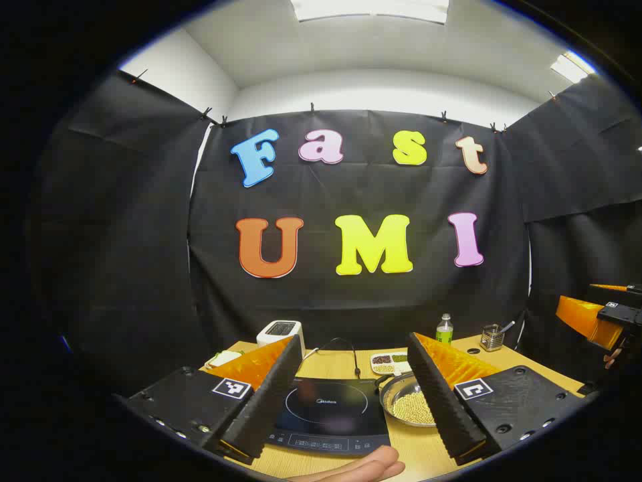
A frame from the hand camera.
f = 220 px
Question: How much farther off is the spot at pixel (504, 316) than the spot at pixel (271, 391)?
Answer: Approximately 61.5cm

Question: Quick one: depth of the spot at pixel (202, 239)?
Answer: Approximately 92.5cm

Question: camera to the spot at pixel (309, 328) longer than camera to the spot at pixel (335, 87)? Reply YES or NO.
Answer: NO

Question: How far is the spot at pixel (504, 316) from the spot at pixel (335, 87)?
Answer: Approximately 181.5cm

